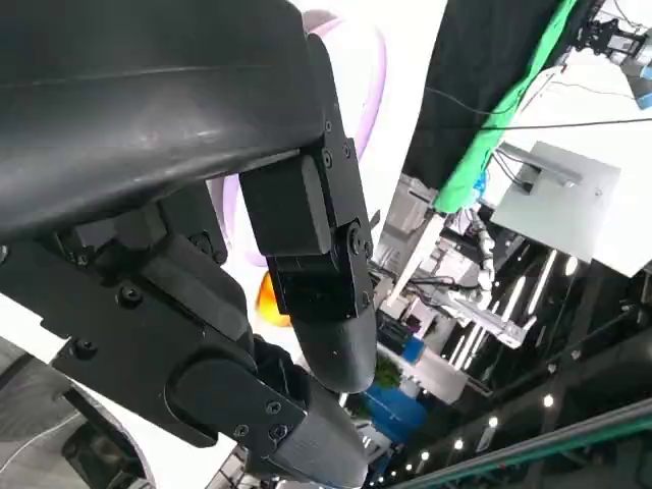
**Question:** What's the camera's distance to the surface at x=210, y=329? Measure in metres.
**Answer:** 0.076

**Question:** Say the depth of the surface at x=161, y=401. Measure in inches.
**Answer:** 2.9

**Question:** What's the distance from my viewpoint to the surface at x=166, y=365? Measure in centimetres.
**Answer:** 7.2

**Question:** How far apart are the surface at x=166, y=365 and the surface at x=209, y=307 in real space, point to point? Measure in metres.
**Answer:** 0.013

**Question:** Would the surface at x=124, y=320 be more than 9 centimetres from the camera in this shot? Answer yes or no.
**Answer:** no

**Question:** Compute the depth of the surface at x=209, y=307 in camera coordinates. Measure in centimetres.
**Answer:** 7.7

